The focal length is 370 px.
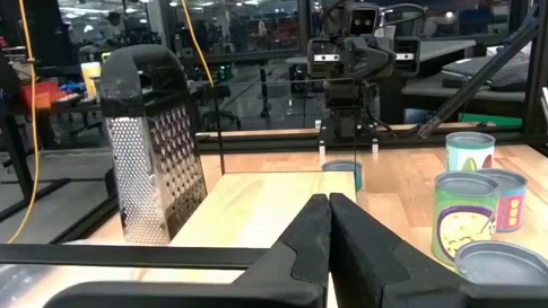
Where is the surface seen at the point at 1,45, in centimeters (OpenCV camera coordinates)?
(-139.6, -55.8, 191.3)

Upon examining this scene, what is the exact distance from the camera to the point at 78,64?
140.28 inches

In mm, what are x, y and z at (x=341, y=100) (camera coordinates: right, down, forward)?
(134, -105, 711)

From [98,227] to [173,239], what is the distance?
0.617 feet

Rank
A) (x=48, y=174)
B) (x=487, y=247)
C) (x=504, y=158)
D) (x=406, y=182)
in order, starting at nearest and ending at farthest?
(x=487, y=247) < (x=406, y=182) < (x=504, y=158) < (x=48, y=174)

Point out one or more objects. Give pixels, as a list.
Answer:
- dark mesh grater (153, 151)

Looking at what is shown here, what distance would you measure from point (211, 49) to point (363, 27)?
10.267 feet

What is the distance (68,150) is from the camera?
3653 millimetres

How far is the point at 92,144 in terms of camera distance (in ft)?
12.047

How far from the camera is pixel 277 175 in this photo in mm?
544

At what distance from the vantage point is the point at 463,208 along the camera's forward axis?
35.5 cm

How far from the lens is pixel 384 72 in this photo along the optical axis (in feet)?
1.782

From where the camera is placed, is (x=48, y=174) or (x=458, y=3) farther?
(x=48, y=174)

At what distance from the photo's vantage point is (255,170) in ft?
2.262

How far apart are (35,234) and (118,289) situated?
2611mm

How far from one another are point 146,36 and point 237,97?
1.030 m

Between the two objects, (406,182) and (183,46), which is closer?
(406,182)

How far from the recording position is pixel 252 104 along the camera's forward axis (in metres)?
3.617
